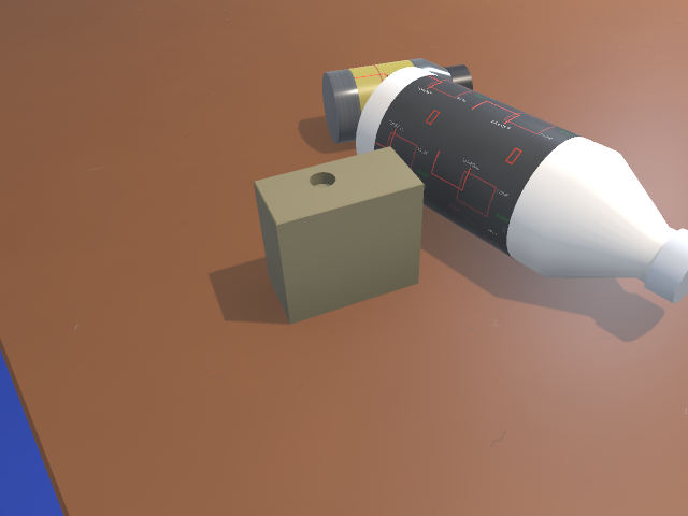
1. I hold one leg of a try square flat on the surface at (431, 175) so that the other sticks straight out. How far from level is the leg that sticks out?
11°
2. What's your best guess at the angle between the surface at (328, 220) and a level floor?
90°
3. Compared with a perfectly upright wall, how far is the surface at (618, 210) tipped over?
51°
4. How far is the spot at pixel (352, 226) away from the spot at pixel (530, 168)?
9 cm
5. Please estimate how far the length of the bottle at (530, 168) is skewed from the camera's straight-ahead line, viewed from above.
39°
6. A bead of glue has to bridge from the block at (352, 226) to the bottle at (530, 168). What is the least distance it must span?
2 cm
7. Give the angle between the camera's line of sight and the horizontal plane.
42°
